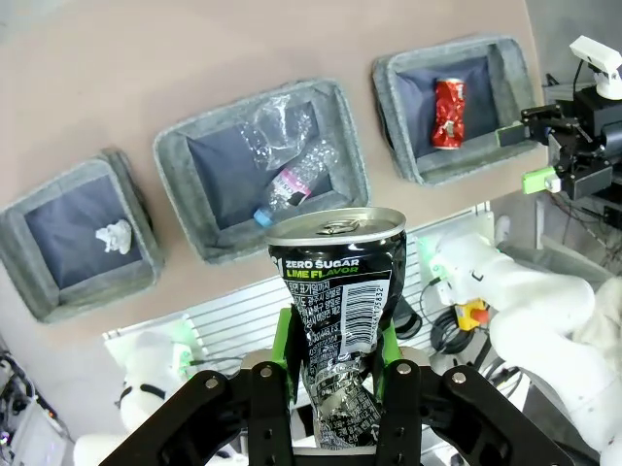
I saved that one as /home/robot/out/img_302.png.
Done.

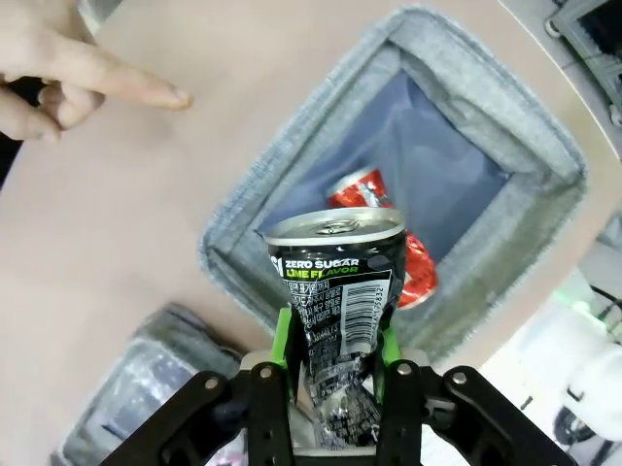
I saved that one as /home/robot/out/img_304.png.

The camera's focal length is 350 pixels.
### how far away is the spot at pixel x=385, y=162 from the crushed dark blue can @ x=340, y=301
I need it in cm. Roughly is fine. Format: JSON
{"estimate_cm": 23}

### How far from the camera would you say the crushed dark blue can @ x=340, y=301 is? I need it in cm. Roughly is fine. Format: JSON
{"estimate_cm": 11}

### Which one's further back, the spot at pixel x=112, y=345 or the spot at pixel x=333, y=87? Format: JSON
{"estimate": "spot at pixel x=112, y=345"}

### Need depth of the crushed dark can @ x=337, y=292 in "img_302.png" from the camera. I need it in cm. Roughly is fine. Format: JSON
{"estimate_cm": 11}

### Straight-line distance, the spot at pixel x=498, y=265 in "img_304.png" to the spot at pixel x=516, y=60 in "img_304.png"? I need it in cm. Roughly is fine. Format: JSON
{"estimate_cm": 22}

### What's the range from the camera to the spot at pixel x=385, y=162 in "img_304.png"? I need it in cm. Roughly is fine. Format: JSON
{"estimate_cm": 32}

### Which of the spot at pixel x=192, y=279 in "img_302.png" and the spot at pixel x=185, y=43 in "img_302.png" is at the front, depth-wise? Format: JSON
{"estimate": "spot at pixel x=185, y=43 in \"img_302.png\""}

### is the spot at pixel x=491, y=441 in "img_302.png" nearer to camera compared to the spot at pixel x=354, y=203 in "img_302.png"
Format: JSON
{"estimate": true}

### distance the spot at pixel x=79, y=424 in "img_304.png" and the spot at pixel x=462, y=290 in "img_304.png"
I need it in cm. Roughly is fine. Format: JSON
{"estimate_cm": 48}

